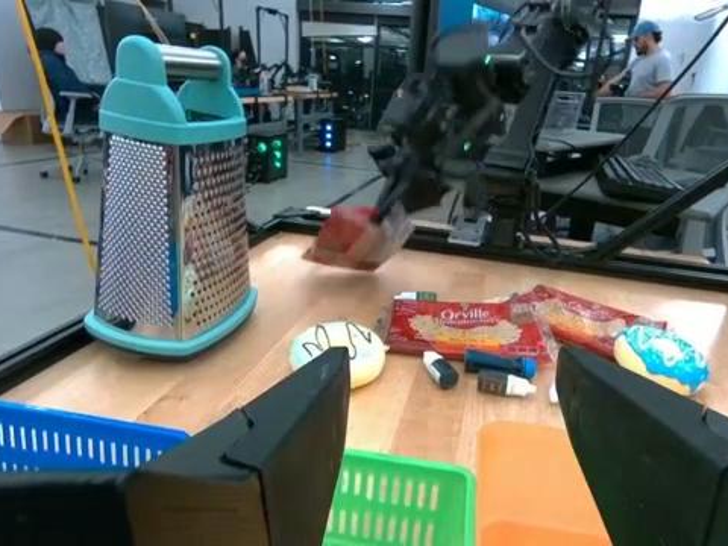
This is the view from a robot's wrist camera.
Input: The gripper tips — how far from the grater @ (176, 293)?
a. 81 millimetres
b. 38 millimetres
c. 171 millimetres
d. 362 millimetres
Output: d
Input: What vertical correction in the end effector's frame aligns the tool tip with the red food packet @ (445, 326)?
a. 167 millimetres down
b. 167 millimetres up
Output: a
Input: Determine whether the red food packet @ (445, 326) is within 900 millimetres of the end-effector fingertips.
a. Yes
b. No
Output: a
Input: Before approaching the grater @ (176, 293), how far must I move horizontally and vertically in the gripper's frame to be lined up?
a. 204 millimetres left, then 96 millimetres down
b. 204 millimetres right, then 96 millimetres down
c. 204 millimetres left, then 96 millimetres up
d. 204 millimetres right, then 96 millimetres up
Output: a
